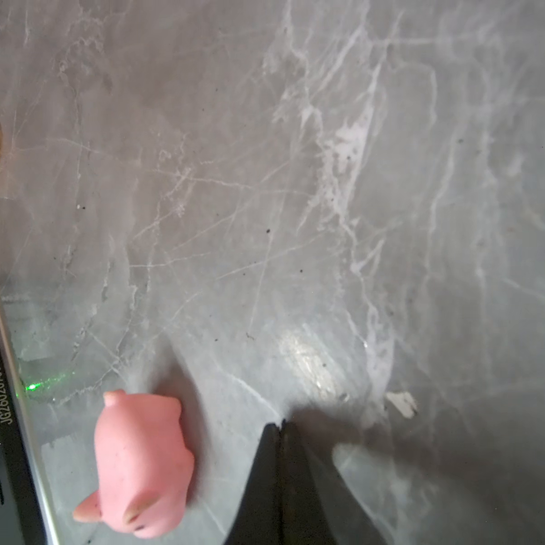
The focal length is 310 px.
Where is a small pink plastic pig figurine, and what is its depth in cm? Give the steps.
Location: (142, 455)
Edge pixels: (95, 451), (191, 476)
Apparent size = √((191 - 95)² + (476 - 451)²) = 99 px
Physical size ≈ 3.5 cm
Distance = focal length · physical size / apparent size = 310 · 3.5 / 99 = 11.0 cm
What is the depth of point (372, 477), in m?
0.085
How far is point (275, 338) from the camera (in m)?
0.103
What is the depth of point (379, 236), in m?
0.087
